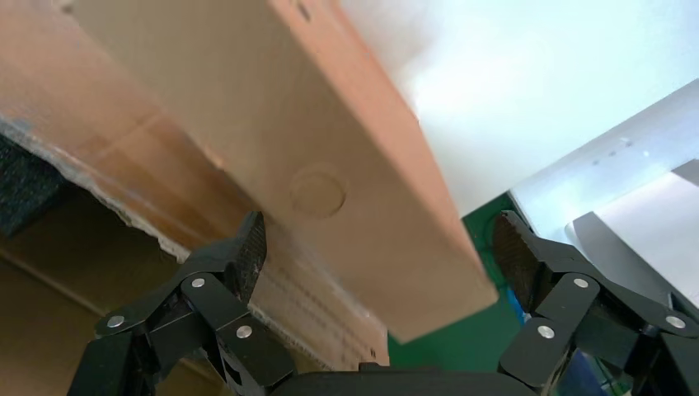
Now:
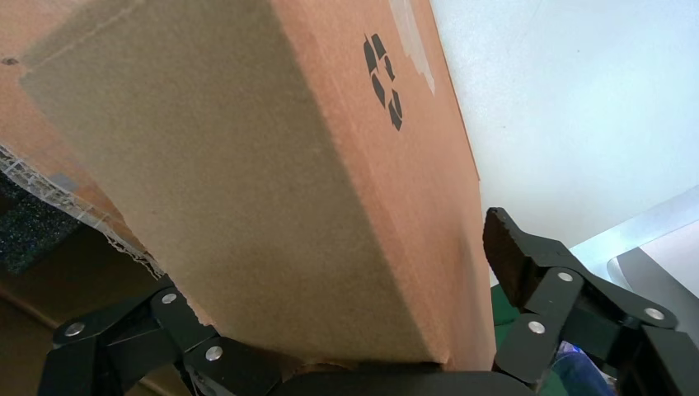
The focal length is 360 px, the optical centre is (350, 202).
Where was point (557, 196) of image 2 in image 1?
[475, 155]
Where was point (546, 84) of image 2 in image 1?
[450, 55]
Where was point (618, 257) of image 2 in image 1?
[574, 222]
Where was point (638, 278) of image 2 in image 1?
[591, 241]
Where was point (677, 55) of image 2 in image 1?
[560, 27]
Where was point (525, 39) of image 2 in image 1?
[427, 16]
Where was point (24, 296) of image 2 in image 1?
[17, 254]
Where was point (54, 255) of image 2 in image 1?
[42, 221]
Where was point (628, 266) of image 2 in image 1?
[583, 231]
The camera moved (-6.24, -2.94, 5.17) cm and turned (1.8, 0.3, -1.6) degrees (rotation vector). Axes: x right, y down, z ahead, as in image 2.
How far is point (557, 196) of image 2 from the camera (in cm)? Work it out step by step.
Same point in image 1: (475, 155)
Lens distortion: small
Corrected for the turn = (475, 155) rotated by (-1.8, -0.3, 1.6) degrees = (474, 170)
Disparity in x = 474 - 557 = -83 px
Pixels from centre = 474 - 350 = 124 px
Depth = (focal length * move right - pixels from centre * move ahead) / disparity = (360 * (-6.24) - 124 * 5.17) / (-83) = (-2246.4 - 641.08) / (-83) = -2887.48 / (-83) = 34.8 cm
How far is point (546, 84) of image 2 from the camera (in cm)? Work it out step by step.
Same point in image 1: (450, 55)
Lens distortion: small
Corrected for the turn = (450, 55) rotated by (-1.8, -0.3, 1.6) degrees = (451, 71)
Disparity in x = 451 - 546 = -95 px
Pixels from centre = 451 - 350 = 101 px
Depth = (focal length * move right - pixels from centre * move ahead) / disparity = (360 * (-6.24) - 101 * 5.17) / (-95) = (-2246.4 - 522.17) / (-95) = -2768.57 / (-95) = 29.1 cm
